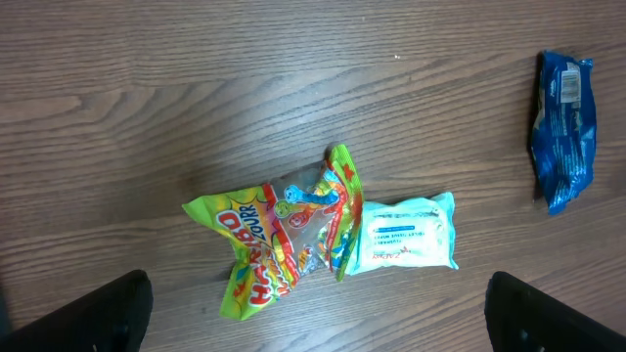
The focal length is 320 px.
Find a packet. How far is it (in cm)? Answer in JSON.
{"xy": [407, 230], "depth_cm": 33.4}
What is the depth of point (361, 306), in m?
0.368
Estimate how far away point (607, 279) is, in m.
0.437
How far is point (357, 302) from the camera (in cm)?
36.7
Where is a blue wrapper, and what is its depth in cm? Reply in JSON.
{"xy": [563, 130], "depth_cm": 35.9}
